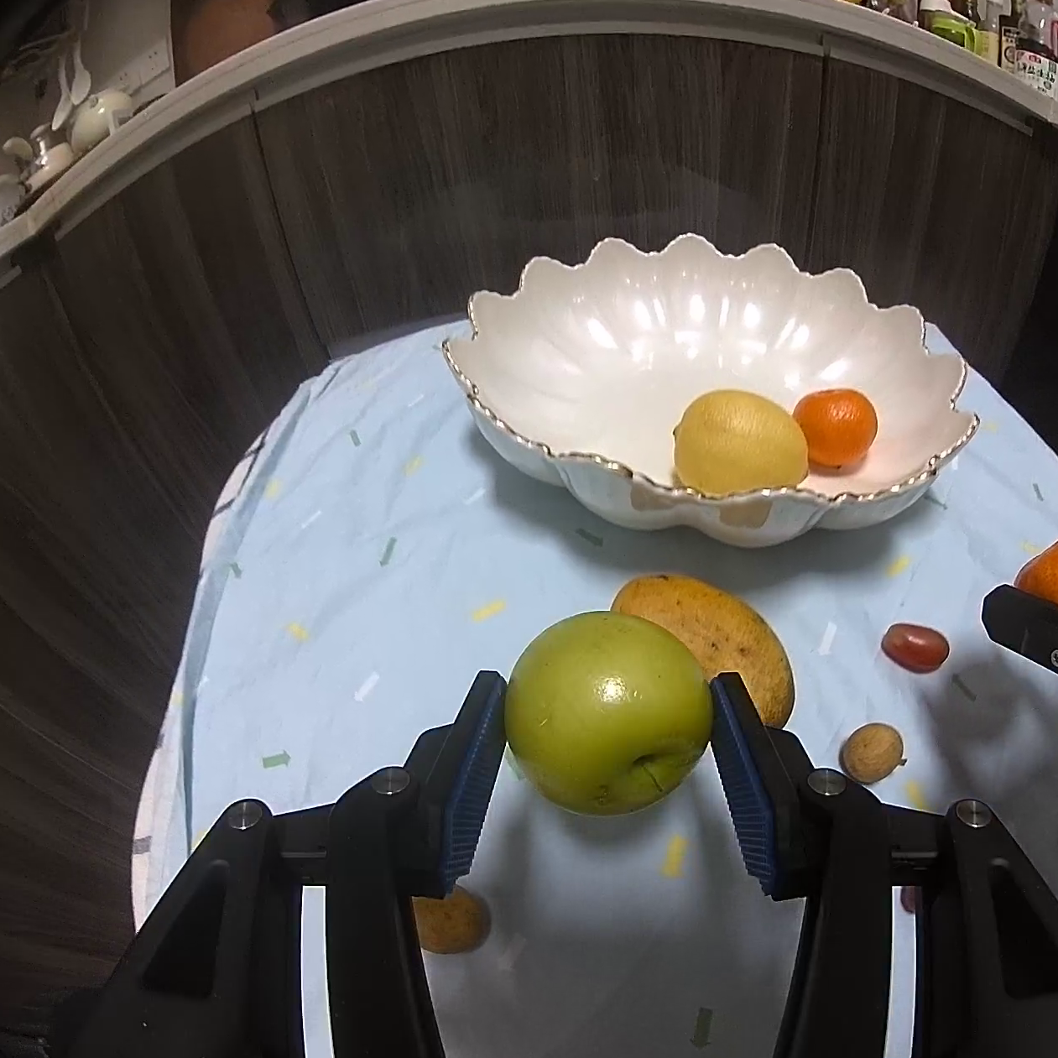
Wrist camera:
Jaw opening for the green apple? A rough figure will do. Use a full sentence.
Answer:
Width-wise, the green apple comes in at 4 centimeters.
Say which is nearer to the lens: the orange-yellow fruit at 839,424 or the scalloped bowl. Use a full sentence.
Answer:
The orange-yellow fruit at 839,424 and the scalloped bowl differ in depth, and the closer of them is the orange-yellow fruit.
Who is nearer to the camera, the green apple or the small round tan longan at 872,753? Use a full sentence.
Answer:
Of the green apple and the small round tan longan at 872,753, the lower depth value goes to the green apple.
